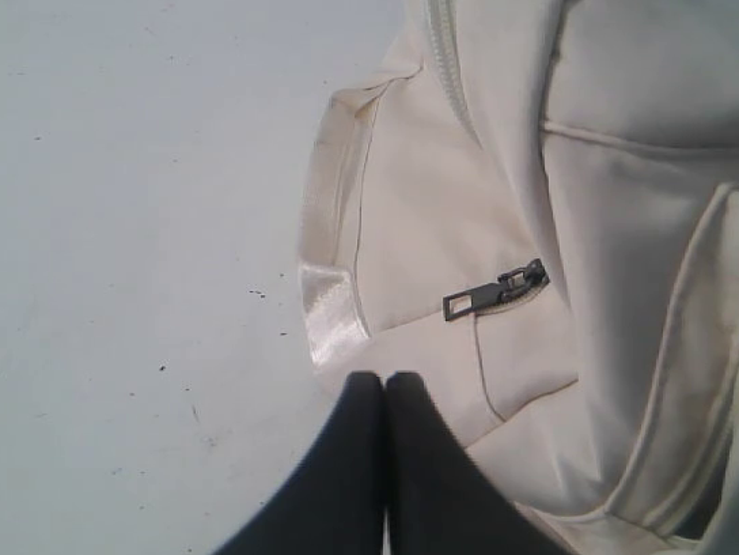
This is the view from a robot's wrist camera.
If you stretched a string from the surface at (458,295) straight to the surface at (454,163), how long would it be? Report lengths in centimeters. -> 6 cm.
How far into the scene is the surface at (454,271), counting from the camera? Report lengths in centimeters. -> 24 cm.
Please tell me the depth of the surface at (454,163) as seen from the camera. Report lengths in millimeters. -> 265 mm.
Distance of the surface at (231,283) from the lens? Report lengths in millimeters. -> 312 mm.
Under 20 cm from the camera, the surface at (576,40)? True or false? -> True.
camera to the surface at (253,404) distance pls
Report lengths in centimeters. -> 27 cm.
